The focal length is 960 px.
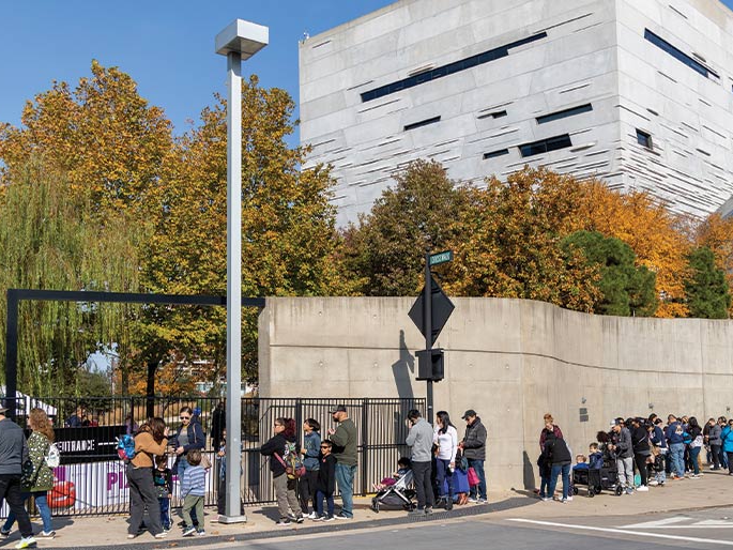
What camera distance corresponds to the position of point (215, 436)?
16.3 m

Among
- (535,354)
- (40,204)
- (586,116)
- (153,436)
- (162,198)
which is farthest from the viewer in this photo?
(586,116)

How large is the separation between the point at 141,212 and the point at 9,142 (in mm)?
6606

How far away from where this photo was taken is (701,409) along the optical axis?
2686cm

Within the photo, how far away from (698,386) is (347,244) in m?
19.3

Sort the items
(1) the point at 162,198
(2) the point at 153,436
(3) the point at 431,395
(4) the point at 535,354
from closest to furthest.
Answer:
(2) the point at 153,436, (3) the point at 431,395, (4) the point at 535,354, (1) the point at 162,198

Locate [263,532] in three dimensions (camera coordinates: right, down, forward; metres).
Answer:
(-1.35, 3.41, 12.91)

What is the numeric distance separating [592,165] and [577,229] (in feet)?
85.7

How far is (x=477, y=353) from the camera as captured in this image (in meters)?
18.1

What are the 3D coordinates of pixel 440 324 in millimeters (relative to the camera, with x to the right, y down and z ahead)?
(1203, 808, 15602)

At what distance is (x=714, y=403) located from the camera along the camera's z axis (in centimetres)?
2707

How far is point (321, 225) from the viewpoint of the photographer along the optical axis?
110ft

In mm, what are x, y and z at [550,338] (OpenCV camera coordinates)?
(3781, 1308, 19563)

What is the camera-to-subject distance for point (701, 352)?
27070mm

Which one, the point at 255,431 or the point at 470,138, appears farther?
the point at 470,138

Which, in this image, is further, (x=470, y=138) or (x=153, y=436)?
(x=470, y=138)

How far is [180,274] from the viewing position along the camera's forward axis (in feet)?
102

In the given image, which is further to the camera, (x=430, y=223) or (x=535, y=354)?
(x=430, y=223)

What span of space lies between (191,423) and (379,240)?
2467cm

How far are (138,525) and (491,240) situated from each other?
78.2 feet

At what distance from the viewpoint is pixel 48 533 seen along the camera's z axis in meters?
12.5

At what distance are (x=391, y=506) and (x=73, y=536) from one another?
4787 millimetres

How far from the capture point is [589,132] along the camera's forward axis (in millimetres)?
65384
